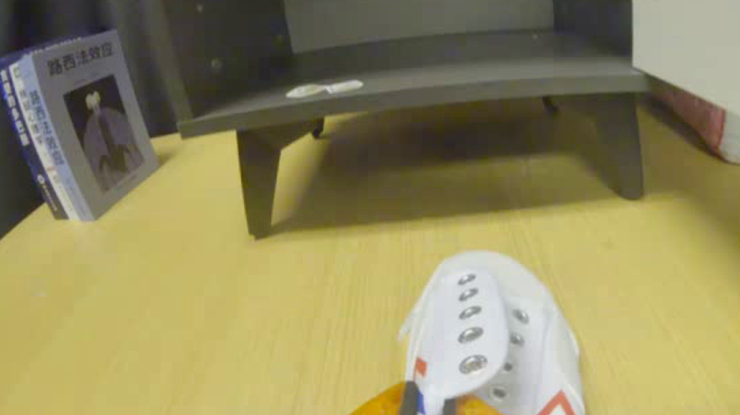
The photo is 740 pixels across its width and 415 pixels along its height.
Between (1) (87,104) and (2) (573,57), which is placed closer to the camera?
(2) (573,57)

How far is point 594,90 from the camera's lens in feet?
0.901

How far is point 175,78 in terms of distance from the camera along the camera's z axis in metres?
0.309

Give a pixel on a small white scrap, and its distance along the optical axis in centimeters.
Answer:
(312,90), 33.3 centimeters

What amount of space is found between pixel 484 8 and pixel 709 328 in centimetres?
47.2

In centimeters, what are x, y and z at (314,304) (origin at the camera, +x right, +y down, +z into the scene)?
(-4.1, 7.7, 30.6)

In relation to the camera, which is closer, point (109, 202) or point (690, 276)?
point (690, 276)

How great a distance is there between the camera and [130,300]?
353mm

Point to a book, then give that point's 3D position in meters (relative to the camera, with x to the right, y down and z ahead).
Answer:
(79,124), at (-0.377, -0.121, 0.476)

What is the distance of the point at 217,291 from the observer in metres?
0.340

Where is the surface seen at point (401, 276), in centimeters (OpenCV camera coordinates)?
(2.2, 5.7, 31.4)

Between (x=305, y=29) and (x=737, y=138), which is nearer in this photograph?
(x=737, y=138)

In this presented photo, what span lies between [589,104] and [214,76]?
330 mm

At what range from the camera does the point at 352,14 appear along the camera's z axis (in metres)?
0.511

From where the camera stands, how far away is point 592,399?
7.47 inches

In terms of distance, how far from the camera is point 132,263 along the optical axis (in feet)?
1.342

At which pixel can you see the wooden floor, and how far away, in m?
(123, 349), 0.297 m

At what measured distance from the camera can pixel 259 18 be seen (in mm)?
439

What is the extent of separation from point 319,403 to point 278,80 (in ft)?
1.028

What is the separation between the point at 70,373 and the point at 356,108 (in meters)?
0.333
